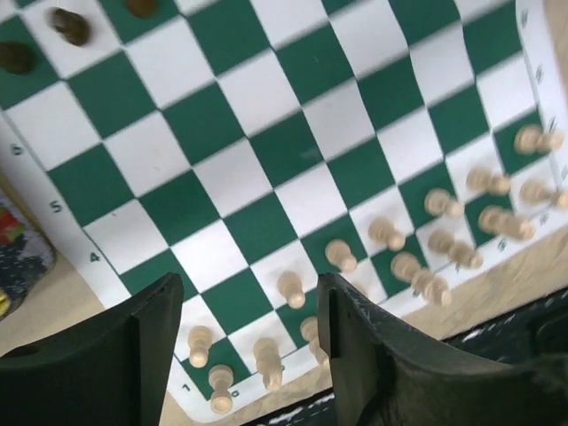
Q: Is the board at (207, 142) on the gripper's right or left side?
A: Left
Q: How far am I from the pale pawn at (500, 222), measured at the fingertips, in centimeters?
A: About 18.7 centimeters
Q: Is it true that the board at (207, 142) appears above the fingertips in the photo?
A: Yes
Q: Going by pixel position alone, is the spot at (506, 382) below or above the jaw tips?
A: Below
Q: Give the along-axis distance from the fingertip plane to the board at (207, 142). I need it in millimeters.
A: About 102 millimeters
